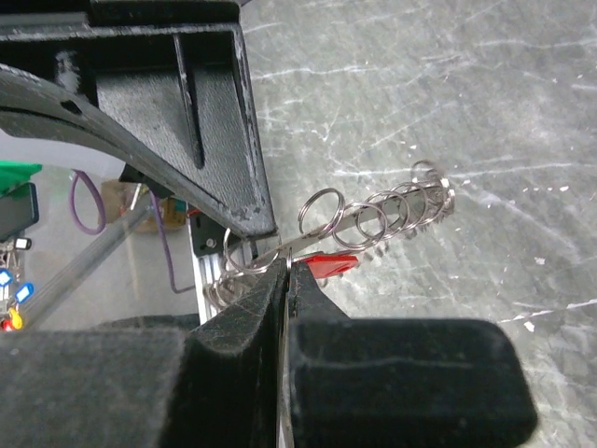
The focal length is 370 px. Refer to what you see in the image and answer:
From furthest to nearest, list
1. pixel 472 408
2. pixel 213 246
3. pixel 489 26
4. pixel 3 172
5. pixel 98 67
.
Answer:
pixel 3 172, pixel 213 246, pixel 489 26, pixel 98 67, pixel 472 408

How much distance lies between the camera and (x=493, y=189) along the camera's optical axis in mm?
357

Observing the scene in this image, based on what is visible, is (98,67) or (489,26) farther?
(489,26)

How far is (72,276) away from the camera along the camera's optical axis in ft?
1.92

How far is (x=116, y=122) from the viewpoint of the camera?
5.00 inches

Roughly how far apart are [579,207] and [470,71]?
175 mm

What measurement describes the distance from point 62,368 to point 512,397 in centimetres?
4.1

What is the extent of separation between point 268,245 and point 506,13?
14.36 inches

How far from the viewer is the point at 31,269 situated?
634mm

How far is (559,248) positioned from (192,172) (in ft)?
1.09

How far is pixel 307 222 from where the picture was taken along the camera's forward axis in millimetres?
432

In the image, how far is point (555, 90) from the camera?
0.35m

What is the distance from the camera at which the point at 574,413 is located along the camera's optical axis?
30.0 centimetres

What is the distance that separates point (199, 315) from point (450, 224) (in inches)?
12.73

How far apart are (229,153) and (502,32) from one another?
380 mm

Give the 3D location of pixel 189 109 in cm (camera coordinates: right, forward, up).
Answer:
(-4.3, 13.7, 4.2)

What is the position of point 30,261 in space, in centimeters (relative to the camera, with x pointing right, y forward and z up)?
(-48.5, 63.9, -7.1)

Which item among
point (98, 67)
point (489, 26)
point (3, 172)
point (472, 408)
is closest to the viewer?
point (472, 408)

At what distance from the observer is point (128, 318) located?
0.52 metres

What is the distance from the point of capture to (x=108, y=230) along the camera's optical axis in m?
0.57

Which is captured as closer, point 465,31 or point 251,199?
point 251,199

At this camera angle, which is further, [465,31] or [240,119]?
[465,31]

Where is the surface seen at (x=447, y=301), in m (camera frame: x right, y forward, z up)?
(0.138, 0.355, -0.077)
